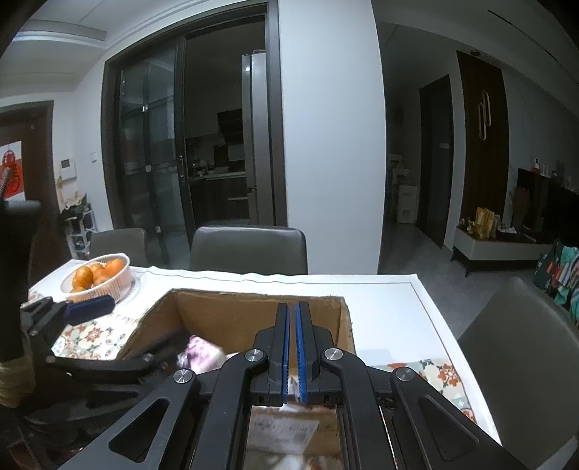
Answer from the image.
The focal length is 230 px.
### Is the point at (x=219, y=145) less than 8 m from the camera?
Yes.

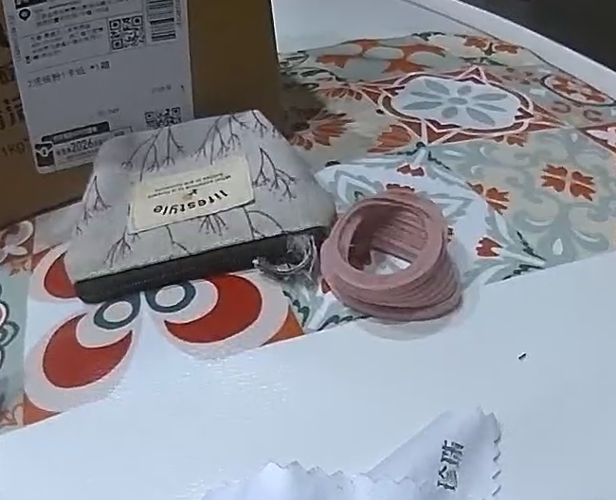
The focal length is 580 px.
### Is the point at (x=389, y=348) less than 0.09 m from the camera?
No.

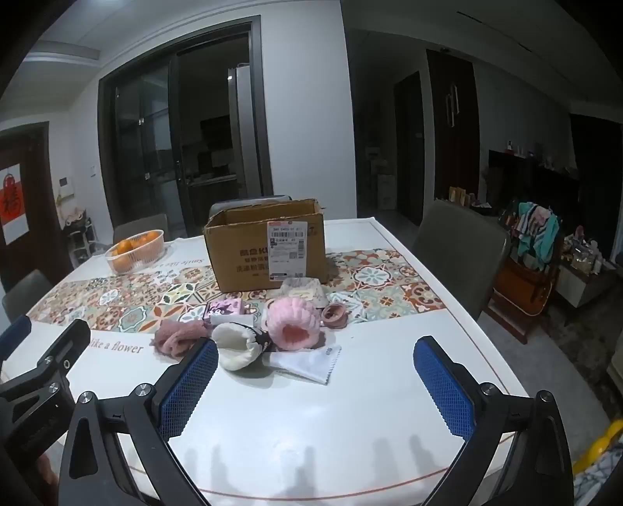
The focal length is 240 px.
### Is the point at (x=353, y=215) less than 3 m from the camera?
Yes.

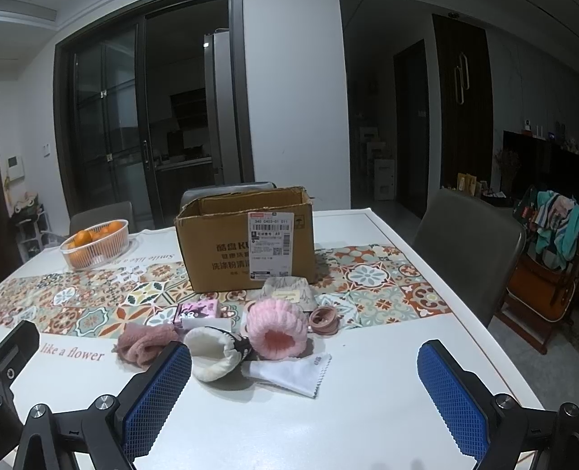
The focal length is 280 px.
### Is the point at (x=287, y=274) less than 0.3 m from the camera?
No.

